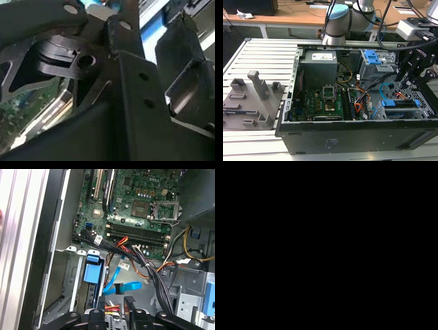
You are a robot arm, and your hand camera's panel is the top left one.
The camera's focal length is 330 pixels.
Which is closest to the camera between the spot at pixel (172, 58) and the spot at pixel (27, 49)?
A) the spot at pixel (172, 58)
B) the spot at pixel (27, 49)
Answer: B
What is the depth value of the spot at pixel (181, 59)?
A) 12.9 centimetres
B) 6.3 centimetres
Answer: A
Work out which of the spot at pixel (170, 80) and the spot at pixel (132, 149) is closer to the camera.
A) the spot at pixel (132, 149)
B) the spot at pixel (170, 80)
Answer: A
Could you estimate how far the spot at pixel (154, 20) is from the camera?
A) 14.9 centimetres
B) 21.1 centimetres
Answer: B
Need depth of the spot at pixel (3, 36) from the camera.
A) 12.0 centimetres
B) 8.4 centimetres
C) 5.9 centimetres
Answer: B
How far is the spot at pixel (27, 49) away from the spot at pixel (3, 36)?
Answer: 1.0 centimetres
